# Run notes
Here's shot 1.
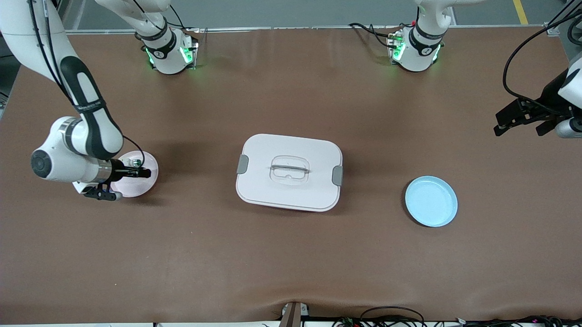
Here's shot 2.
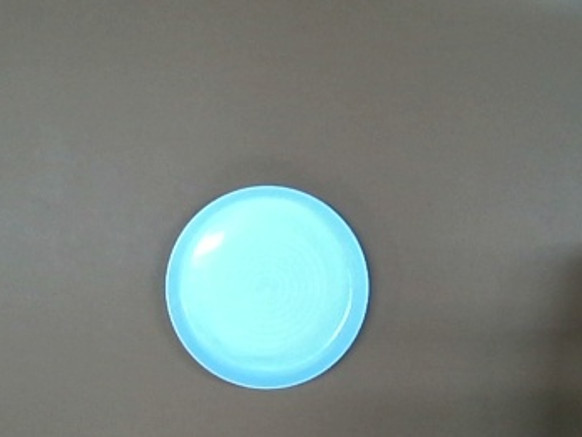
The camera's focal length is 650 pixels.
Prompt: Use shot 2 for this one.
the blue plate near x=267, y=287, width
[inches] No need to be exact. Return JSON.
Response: {"estimate_in": 7}

